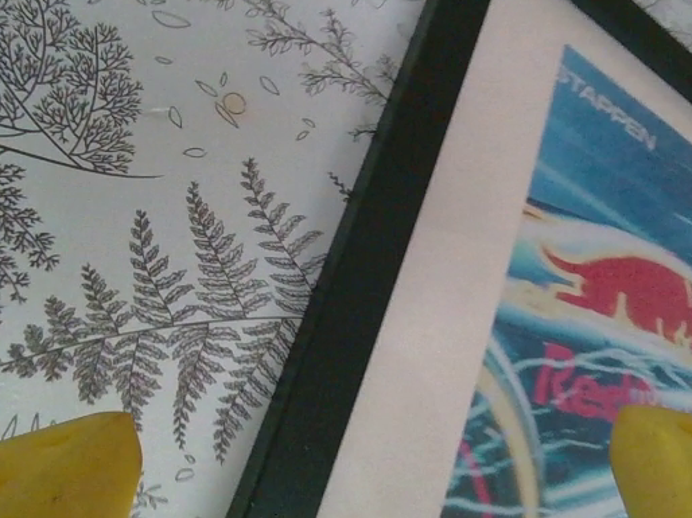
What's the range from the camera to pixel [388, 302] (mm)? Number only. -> 182
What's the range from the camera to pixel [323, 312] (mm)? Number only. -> 170
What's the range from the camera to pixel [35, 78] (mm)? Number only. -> 147
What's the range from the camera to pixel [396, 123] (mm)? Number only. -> 189
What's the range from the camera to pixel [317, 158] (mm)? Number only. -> 181
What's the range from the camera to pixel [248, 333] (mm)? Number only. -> 164
